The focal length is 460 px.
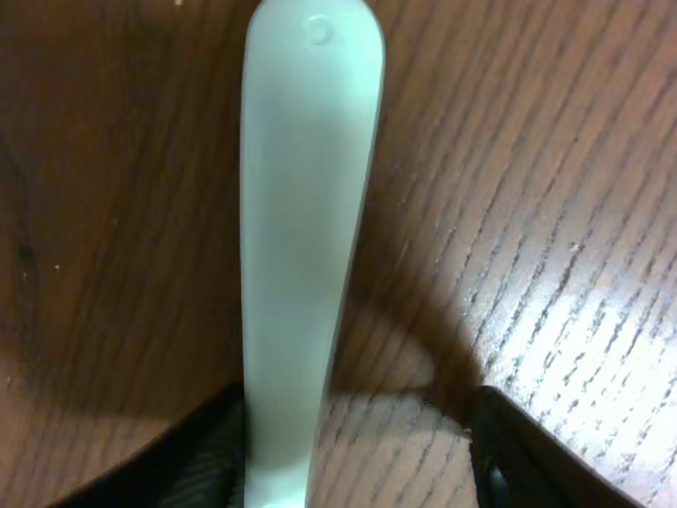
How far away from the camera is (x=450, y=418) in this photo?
0.10 m

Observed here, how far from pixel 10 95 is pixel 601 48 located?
101 millimetres

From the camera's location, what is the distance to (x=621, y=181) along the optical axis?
81mm

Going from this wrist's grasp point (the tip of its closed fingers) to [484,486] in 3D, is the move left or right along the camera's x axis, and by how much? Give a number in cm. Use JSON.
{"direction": "right", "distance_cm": 2.4}

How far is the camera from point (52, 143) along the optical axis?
0.08 meters

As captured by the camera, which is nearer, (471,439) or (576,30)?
(576,30)

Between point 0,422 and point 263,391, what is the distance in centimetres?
5.9

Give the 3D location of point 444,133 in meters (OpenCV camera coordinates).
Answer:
(0.019, -0.021, 0.080)

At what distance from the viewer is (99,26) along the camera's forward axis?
0.08m

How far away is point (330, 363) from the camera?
9.0cm

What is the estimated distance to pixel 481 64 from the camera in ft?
0.25

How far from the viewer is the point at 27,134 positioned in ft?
0.27

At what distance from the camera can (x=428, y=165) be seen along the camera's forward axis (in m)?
0.08

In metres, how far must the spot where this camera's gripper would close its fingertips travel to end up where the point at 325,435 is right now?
0.009

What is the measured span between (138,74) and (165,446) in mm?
61

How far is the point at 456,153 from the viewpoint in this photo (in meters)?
0.08

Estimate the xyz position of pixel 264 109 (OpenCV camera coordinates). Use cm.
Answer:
(-1.2, -2.3, 7.3)

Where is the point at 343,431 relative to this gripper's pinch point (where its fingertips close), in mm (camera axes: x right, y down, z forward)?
(-3, 3, 2)

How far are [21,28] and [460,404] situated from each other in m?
0.10

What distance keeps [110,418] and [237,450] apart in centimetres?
3.2

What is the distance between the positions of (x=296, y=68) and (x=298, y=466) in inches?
2.96

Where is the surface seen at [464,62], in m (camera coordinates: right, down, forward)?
(0.022, -0.032, 0.076)

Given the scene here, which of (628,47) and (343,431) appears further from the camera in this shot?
(343,431)

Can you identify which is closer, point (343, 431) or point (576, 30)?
point (576, 30)
